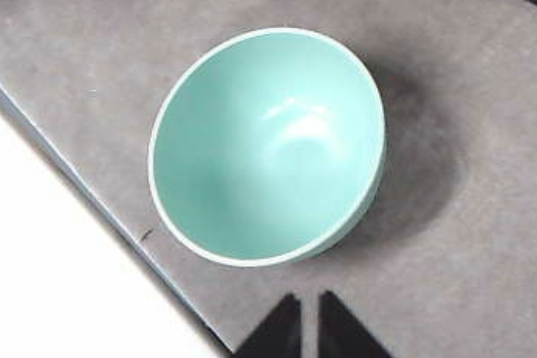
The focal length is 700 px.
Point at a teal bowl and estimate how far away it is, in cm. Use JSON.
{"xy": [268, 134], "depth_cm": 38.9}
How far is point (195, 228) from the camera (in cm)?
33.5
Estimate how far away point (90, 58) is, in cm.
46.0
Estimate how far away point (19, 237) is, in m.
0.428
